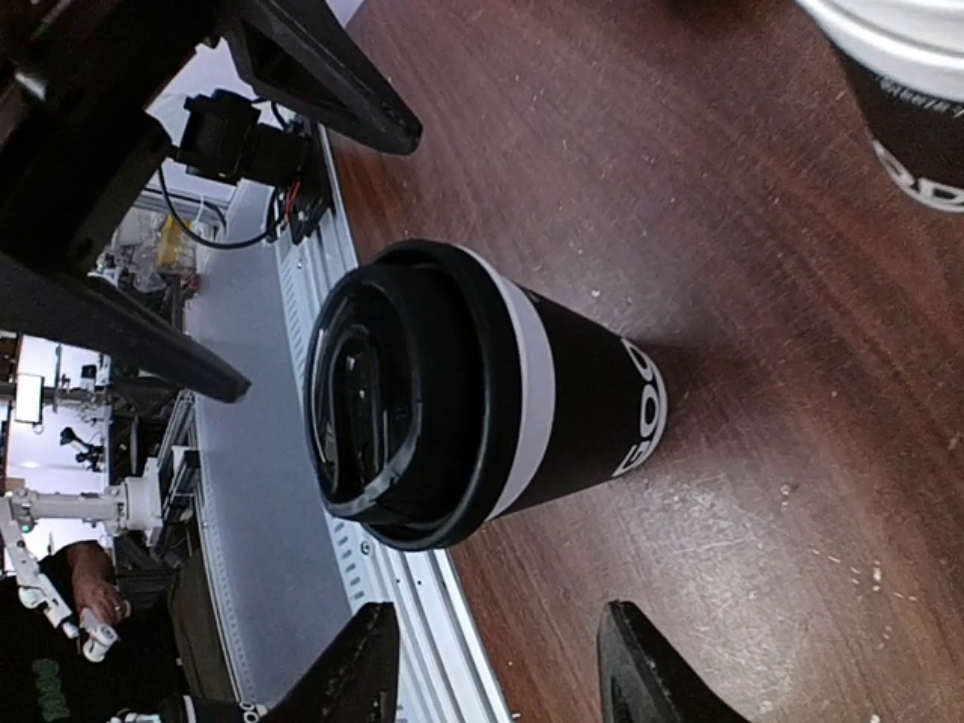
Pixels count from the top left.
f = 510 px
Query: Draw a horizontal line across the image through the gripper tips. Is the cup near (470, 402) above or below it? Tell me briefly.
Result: In the image, the cup near (470, 402) is above the gripper tips.
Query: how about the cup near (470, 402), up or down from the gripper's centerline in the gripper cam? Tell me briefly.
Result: In the picture, up.
